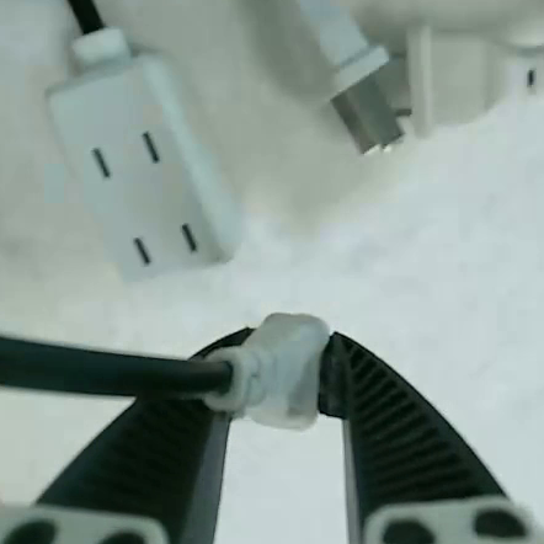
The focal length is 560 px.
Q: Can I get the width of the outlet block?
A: The outlet block is roughly 2.7cm across.
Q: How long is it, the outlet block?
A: Tip to tip, the outlet block measures about 5.7cm.
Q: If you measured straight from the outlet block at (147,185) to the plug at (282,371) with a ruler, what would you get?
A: Measured in 3D, the distance from the outlet block to the plug is 4.9cm.
